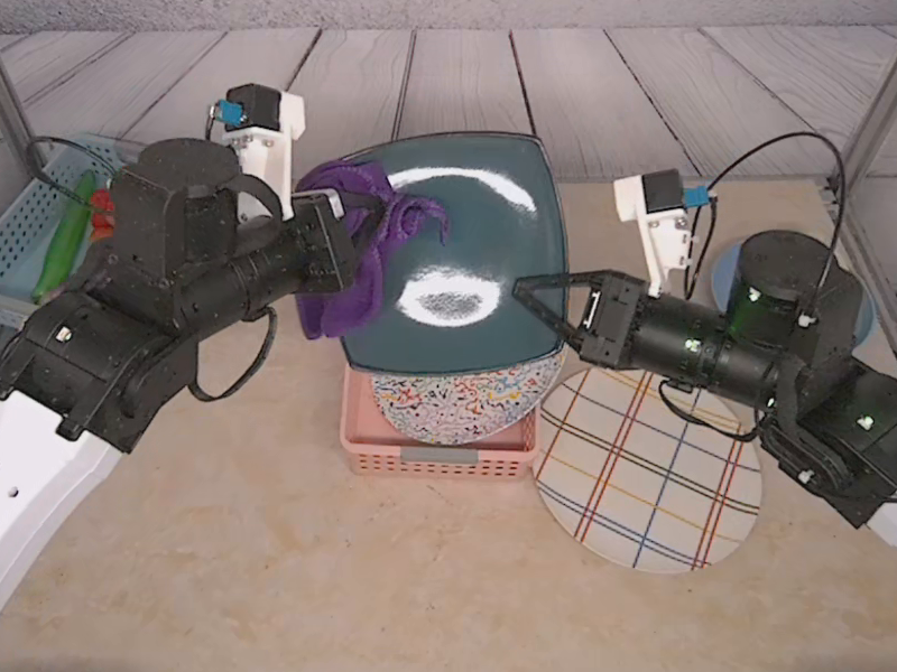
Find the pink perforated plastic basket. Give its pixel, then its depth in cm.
(370, 440), 97.0 cm
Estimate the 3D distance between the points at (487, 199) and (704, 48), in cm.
59.7
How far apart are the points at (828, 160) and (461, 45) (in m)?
0.597
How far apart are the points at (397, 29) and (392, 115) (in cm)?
14.0
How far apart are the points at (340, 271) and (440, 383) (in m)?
0.452
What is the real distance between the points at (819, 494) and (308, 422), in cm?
59.6
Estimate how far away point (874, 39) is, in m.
1.091
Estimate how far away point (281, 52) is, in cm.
110.2
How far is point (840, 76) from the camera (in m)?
1.141
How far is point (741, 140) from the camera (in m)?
1.219
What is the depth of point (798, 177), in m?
1.269
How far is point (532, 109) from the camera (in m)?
1.179
